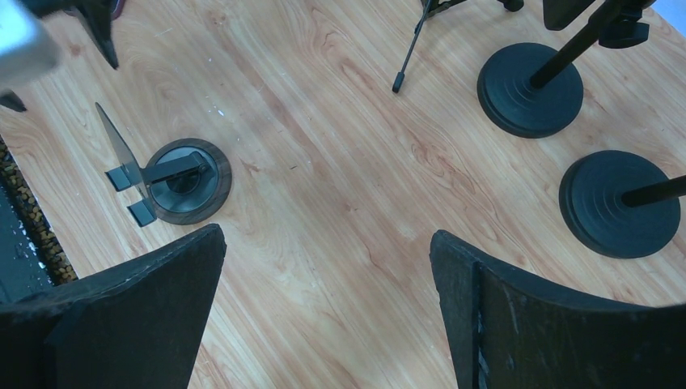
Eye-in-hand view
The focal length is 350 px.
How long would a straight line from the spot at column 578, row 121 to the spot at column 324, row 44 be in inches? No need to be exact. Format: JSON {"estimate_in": 12}
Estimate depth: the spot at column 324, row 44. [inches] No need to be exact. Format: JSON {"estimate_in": 16}
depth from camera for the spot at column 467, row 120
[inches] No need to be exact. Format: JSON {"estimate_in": 15}
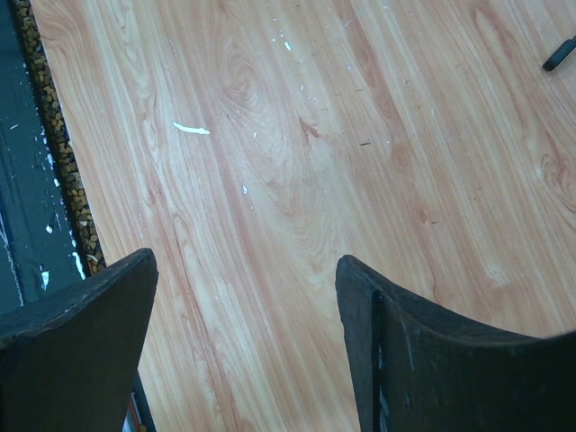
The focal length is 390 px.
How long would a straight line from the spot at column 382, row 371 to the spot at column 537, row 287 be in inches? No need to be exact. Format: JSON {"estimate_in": 10}
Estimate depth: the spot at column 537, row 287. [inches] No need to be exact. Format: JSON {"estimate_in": 12}
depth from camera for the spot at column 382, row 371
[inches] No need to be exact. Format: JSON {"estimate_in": 4}
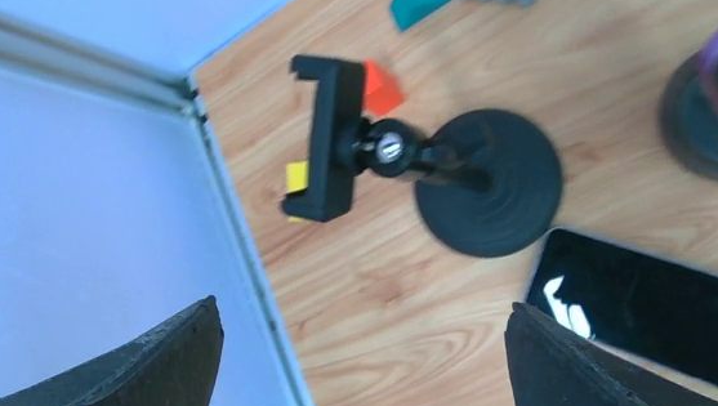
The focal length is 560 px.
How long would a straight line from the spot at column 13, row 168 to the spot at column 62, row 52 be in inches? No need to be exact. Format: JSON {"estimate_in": 5}
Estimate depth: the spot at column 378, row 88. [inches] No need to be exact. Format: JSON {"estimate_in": 17}
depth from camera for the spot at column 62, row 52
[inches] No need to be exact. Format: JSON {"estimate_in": 18}
